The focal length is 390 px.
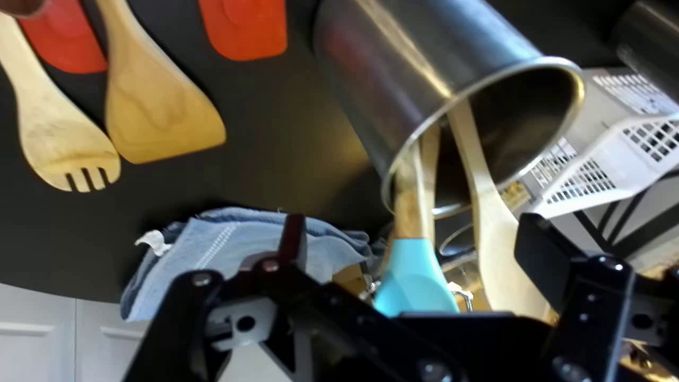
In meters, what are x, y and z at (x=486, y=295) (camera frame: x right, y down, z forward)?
(0.111, 0.079, 0.298)

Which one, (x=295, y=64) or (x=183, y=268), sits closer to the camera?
(x=295, y=64)

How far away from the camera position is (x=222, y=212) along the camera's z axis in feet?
1.516

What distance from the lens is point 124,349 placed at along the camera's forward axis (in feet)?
5.913

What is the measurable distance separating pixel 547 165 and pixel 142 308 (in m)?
0.572

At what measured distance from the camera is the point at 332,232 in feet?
1.980

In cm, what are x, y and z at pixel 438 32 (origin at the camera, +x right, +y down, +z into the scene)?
(5.6, -9.3, 22.8)

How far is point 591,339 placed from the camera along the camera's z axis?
0.078m

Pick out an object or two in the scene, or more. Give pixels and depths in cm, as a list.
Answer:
- steel canister [419,59]: 22.5 cm
- turquoise spatula [413,276]: 25.5 cm
- wooden spoon [496,228]: 28.9 cm

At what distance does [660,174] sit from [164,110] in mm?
720

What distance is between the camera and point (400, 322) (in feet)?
0.300

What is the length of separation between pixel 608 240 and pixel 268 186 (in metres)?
1.238

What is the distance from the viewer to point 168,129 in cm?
34.1

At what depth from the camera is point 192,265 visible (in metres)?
0.509

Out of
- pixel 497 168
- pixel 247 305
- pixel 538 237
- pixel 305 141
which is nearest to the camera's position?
pixel 247 305

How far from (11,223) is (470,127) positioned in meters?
0.416

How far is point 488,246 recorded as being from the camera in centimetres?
29.1

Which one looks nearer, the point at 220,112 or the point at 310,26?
the point at 310,26
